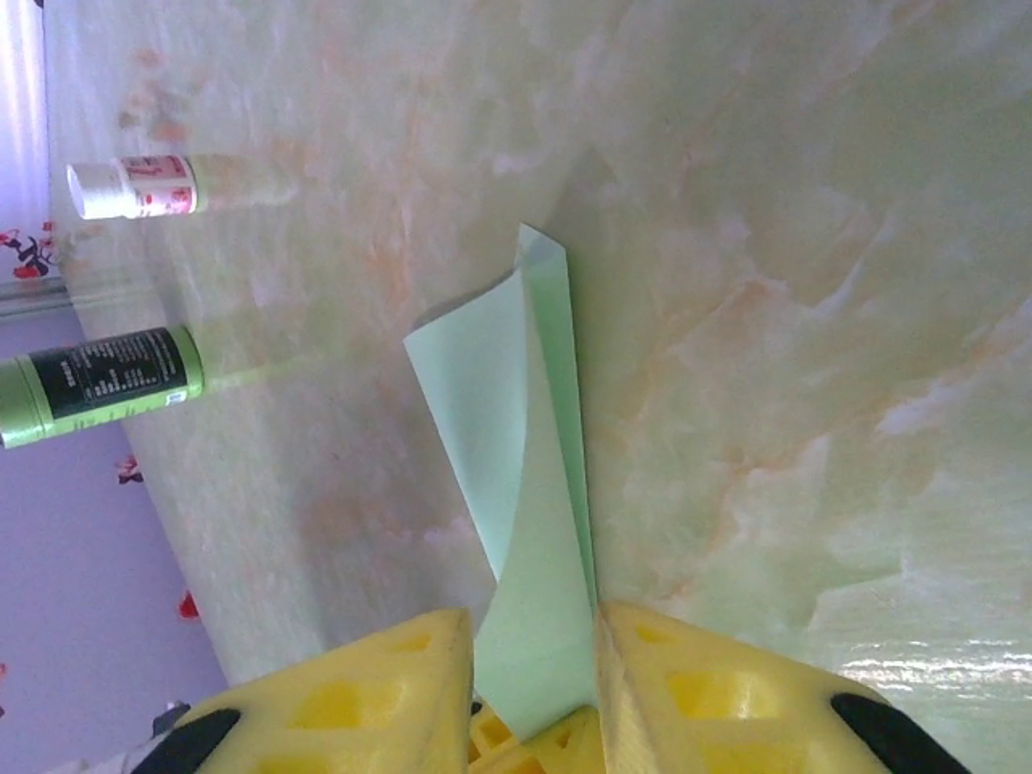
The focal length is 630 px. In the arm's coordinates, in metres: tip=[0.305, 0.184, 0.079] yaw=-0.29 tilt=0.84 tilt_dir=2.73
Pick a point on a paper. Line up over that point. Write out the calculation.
Paper: at (492, 362)
Spot straight below the gripper: (758, 481)
Offset right in the picture ≈ -0.083 m
Offset up in the picture ≈ 0.011 m
Picture right, in the arm's axes = (cos(yaw), sin(yaw)) = (cos(-0.29), sin(-0.29)) = (0.958, -0.286)
Picture up, in the arm's axes = (-sin(yaw), cos(yaw)) = (0.286, 0.958)
Move = offset right · picture right + offset up · picture up = -0.083 · (0.958, -0.286) + 0.011 · (0.286, 0.958) = (-0.076, 0.034) m
Target = tip + move = (0.305, 0.184) + (-0.076, 0.034) = (0.229, 0.218) m
Distance to move = √((-0.076)² + 0.034²) = 0.083 m
Lined up before the move (within 0.02 m)? 0.083 ≥ 0.02, so no
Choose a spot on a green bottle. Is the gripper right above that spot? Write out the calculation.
Green bottle: at (62, 391)
Spot straight below the gripper: (758, 481)
Offset right in the picture ≈ -0.363 m
Offset up in the picture ≈ -0.046 m, after correcting for the viewing angle (in raw pixels, the point is above the landing spot)
Picture right, in the arm's axes = (cos(yaw), sin(yaw)) = (cos(-0.29), sin(-0.29)) = (0.958, -0.286)
Picture up, in the arm's axes = (-sin(yaw), cos(yaw)) = (0.286, 0.958)
Move = offset right · picture right + offset up · picture up = -0.363 · (0.958, -0.286) + (-0.046) · (0.286, 0.958) = (-0.361, 0.060) m
Target = tip + move = (0.305, 0.184) + (-0.361, 0.060) = (-0.056, 0.244) m
Distance to move = √((-0.361)² + 0.060²) = 0.366 m
Lined up (within 0.02 m)? 0.366 ≥ 0.02, so no
